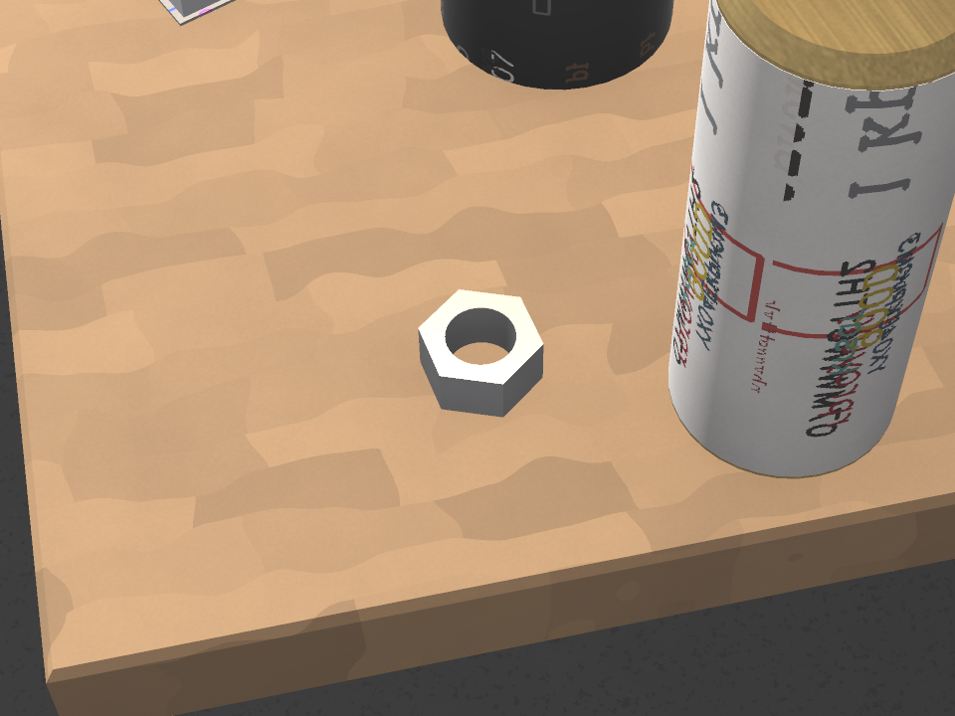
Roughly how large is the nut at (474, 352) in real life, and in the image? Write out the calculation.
Physical size ≈ 2.9 cm
Edges: (419, 345), (542, 361)
Apparent size = sqrt((542 - 419)^2 + (361 - 345)^2) = 124 px
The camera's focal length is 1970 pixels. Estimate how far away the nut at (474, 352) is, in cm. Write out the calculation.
Distance = focal length * physical size / apparent size = 1970 * 2.9 / 124 = 46.1 cm
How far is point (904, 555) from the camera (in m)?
0.463
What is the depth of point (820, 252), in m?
0.382
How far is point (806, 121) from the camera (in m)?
0.355
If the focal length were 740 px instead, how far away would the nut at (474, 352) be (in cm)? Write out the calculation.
Distance = focal length * physical size / apparent size = 740 * 2.9 / 124 = 17.3 cm
